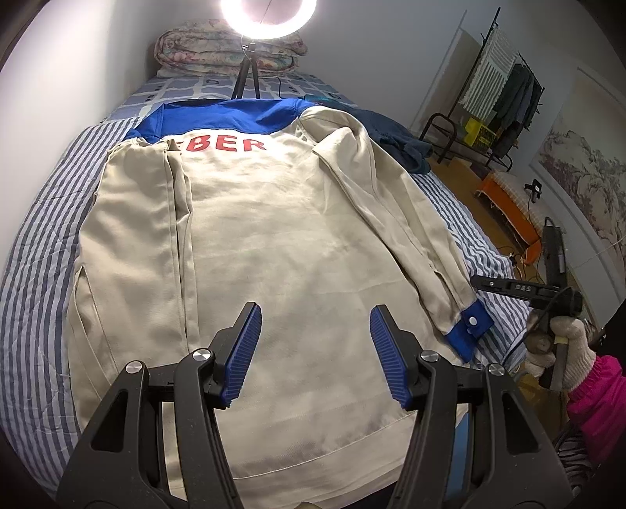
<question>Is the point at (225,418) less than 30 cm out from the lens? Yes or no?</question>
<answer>Yes.</answer>
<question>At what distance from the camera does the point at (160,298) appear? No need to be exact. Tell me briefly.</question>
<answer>The point at (160,298) appears at a camera distance of 20 cm.</answer>
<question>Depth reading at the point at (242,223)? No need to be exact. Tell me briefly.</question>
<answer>Measured from the camera, the point at (242,223) is 29 cm away.</answer>
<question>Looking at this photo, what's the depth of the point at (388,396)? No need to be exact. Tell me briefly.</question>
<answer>The point at (388,396) is at a depth of 20 cm.</answer>
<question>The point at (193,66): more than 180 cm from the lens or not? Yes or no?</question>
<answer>No.</answer>
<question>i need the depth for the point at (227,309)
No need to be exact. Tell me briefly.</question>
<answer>The camera sees the point at (227,309) at a depth of 22 cm.</answer>
